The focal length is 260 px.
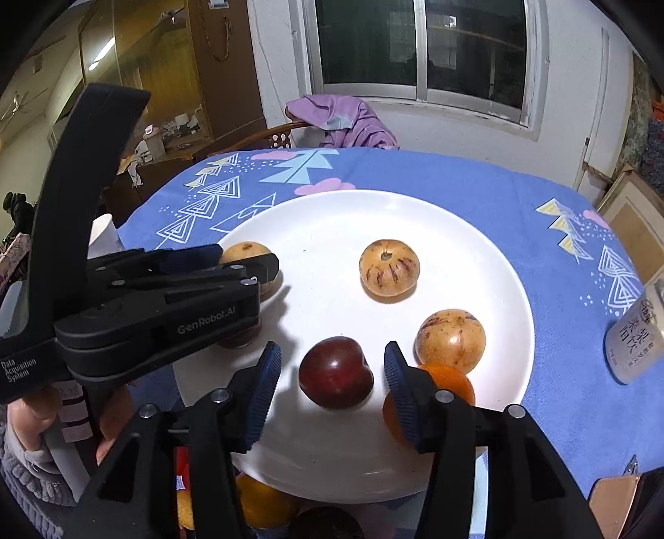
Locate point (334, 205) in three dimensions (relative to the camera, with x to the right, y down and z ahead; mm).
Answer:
(1, -76, 244)

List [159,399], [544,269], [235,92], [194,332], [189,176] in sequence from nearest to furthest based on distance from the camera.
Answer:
1. [194,332]
2. [159,399]
3. [544,269]
4. [189,176]
5. [235,92]

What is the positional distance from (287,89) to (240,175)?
989mm

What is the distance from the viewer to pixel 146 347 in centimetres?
6.3

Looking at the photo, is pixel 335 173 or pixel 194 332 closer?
pixel 194 332

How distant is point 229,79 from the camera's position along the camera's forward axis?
0.80 m

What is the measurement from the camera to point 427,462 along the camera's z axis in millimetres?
97

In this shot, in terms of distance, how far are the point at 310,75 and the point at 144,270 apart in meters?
1.36

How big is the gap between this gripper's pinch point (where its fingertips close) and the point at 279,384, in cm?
5.2

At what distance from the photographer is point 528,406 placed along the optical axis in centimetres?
12.5

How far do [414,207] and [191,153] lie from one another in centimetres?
97.0

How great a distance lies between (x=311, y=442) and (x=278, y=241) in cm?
17.4

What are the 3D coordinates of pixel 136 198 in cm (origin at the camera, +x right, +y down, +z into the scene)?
(-108.2, -46.6, 104.1)

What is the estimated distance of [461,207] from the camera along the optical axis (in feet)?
0.90

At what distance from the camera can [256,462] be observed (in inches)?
3.92

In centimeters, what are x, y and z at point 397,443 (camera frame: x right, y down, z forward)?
(3.5, 8.7, 11.6)

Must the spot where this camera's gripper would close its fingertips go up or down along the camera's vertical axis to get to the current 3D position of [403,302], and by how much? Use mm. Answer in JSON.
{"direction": "up", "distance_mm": 22}

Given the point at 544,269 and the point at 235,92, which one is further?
the point at 235,92

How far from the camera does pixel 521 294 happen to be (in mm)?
147

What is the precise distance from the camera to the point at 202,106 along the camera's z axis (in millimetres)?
764

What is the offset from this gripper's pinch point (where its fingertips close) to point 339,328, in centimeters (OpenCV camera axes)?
(0.3, -0.4, 5.0)

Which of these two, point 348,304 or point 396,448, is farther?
point 348,304

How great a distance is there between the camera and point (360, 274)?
19.3 centimetres

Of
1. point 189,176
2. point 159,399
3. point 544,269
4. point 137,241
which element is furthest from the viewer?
point 189,176

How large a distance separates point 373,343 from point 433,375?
0.213 ft

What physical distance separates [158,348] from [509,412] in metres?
0.12

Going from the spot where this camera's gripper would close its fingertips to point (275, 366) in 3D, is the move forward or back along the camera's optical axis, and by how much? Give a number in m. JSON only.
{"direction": "back", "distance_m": 0.021}
